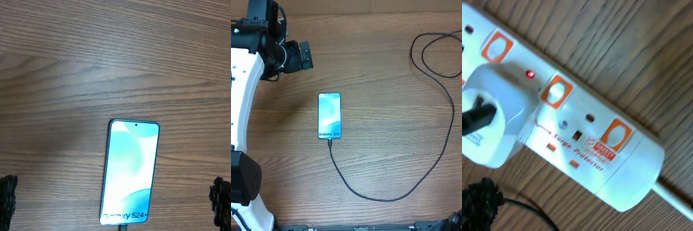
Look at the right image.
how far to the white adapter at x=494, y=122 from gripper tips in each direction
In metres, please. left by 0.067 metres / up by 0.013 metres / forward by 0.044 metres
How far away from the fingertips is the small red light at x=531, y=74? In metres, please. about 0.100 metres
